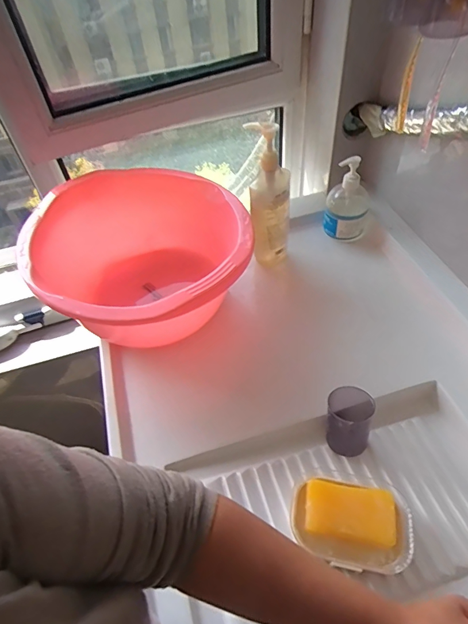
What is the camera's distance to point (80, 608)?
0.243 meters

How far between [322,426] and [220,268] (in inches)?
10.93

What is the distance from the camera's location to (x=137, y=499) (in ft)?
0.965

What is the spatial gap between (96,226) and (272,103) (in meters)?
0.488

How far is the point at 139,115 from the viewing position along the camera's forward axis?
0.788 m

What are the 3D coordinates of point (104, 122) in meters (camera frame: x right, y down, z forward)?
(-0.253, -0.370, 0.766)

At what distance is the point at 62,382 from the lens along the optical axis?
1.754 metres

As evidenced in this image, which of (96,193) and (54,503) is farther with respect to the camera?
(96,193)

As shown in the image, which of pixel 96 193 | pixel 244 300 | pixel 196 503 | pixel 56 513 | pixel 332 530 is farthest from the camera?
pixel 244 300

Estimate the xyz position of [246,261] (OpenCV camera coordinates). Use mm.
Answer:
(18, -75, 585)

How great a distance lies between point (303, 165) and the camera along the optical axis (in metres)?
1.008

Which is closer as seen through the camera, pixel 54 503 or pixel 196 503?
pixel 54 503

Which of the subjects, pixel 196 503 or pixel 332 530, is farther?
pixel 332 530

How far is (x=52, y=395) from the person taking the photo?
117.1 centimetres

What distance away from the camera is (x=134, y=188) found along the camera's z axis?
770mm

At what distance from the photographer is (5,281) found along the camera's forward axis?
4.535 feet

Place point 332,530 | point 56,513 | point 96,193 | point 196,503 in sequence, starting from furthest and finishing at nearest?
point 96,193 → point 332,530 → point 196,503 → point 56,513

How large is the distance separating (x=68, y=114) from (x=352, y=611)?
32.60 inches

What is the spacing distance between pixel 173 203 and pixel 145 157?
21.8 centimetres

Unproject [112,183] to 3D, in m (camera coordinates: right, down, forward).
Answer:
(-0.228, -0.242, 0.740)

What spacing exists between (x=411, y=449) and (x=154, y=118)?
30.46 inches

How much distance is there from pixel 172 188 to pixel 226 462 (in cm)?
53.0

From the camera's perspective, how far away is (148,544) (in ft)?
0.976
